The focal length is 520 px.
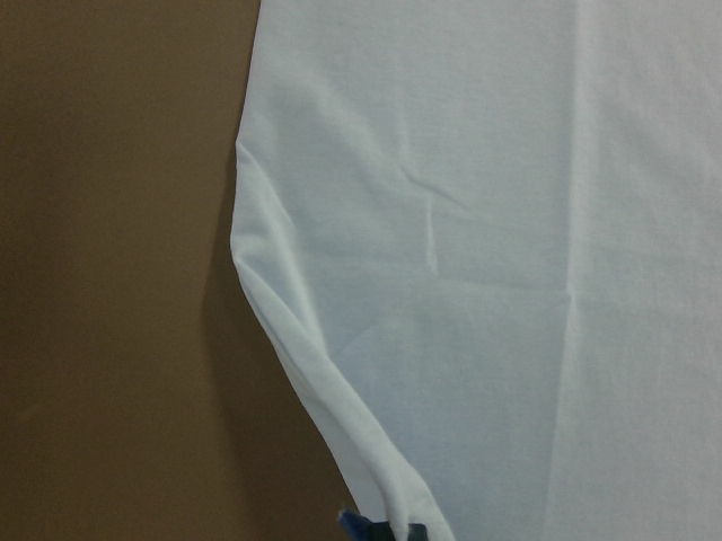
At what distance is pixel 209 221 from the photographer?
7.92 inches

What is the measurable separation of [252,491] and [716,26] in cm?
29.3

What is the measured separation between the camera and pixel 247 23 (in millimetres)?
216

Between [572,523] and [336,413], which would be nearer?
[336,413]

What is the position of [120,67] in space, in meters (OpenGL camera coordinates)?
(-0.095, 0.081, -0.206)

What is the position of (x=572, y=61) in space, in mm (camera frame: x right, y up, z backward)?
(94, 95, -234)

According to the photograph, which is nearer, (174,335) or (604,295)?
(174,335)

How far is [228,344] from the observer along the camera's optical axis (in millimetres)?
195

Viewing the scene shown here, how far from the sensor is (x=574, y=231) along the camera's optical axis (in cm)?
22.2

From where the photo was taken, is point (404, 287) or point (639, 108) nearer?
point (404, 287)

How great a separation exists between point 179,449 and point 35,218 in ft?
0.33

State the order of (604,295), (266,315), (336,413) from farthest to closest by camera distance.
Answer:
1. (604,295)
2. (266,315)
3. (336,413)

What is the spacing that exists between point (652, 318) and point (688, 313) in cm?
1.7

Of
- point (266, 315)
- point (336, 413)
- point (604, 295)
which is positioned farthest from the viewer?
point (604, 295)

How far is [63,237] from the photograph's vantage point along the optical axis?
0.19 metres

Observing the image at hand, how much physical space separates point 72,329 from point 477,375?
0.498ft

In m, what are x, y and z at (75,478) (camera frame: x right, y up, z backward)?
(-0.099, -0.071, -0.181)

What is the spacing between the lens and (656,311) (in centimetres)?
22.1

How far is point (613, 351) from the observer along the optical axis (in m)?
0.22

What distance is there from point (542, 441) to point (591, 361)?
3.9 cm

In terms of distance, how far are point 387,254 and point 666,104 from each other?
0.15 metres

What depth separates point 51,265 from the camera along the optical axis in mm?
191

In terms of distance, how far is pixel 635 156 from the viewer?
23.2cm
